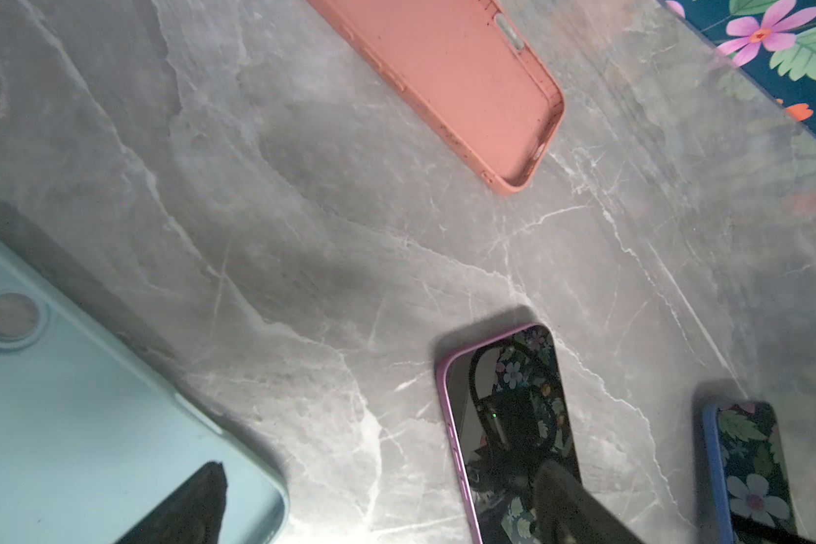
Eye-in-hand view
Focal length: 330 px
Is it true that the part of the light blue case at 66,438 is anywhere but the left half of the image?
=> no
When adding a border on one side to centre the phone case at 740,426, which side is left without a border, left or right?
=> left
